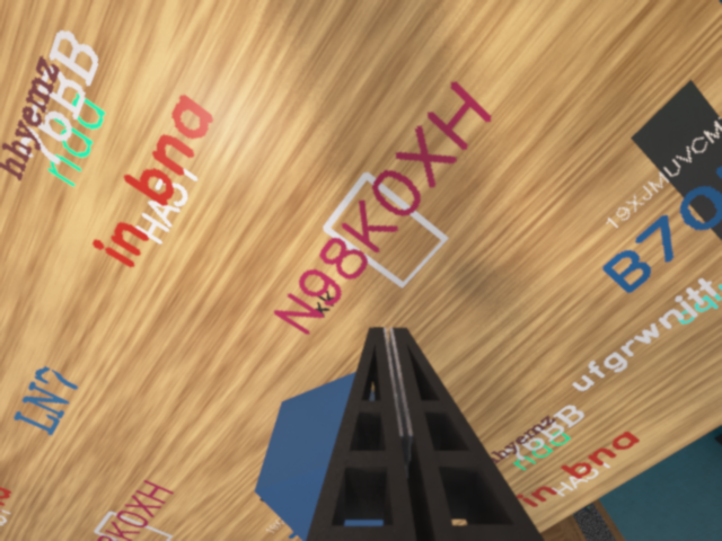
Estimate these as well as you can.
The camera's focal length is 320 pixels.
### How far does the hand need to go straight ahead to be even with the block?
Approximately 0.035m.

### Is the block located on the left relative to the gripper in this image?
Yep.

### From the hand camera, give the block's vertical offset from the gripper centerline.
0.093m down.

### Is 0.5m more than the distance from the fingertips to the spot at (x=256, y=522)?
Yep.

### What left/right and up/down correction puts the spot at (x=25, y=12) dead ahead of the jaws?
Shift 0.142m left and 0.101m up.

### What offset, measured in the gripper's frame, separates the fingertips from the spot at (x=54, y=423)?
Head 0.215m left, 0.126m down and 0.084m forward.

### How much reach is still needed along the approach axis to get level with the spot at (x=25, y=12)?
I'd say 0.087m.

